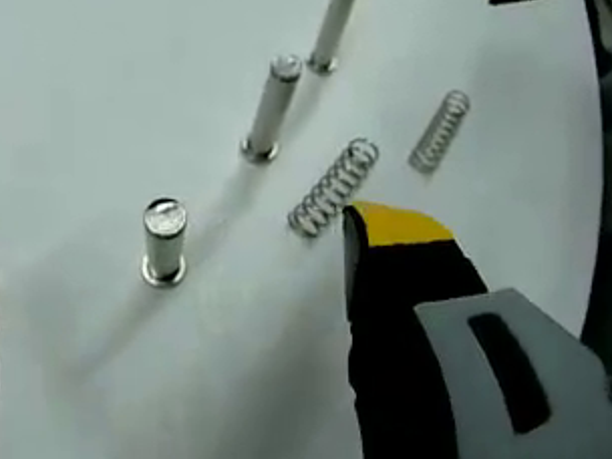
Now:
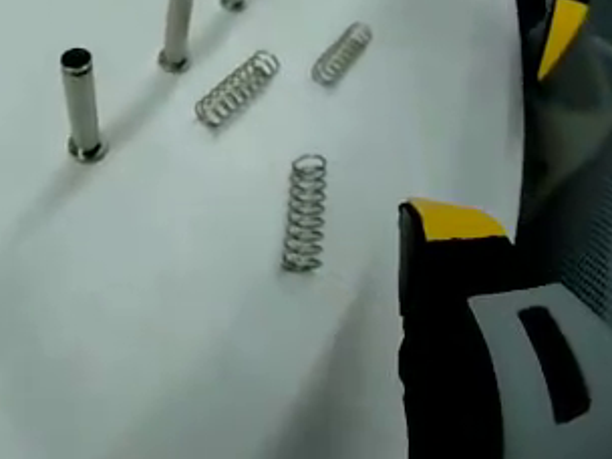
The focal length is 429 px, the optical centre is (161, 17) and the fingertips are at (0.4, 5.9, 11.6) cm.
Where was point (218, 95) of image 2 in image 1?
[314, 202]
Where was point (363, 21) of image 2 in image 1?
[460, 88]
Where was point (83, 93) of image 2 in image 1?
[167, 250]
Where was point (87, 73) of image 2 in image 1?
[175, 237]
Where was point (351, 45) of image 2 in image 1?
[449, 120]
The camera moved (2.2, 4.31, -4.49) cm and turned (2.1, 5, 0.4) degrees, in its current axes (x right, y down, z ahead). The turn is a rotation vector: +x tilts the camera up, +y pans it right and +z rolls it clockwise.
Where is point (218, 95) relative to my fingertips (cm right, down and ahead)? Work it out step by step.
Match in image 1: (314, 202)
Lens distortion: too large to triangulate
Estimated depth ~ 20.5 cm
Right of the camera = (x - centre x) * depth / focal length = (218 - 161) * 20.5 / 429 = 2.7 cm
Down from the camera = (y - centre y) * depth / focal length = (95 - 17) * 20.5 / 429 = 3.7 cm
From the fingertips = (right, down, depth) - fingertips = (2.7, 3.7, 20.5) - (0.4, 5.9, 11.6) = (2.3, -2.2, 8.9) cm
Between the fingers? no
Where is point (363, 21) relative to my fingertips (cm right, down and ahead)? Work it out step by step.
Match in image 1: (460, 88)
Lens distortion: too large to triangulate
Estimated depth ~ 27.6 cm
Right of the camera ~ 14.0 cm
Down from the camera ~ 0.2 cm
From the fingertips = (right, down, depth) - fingertips = (14.0, 0.2, 27.6) - (0.4, 5.9, 11.6) = (13.6, -5.7, 16.0) cm
Between the fingers? no
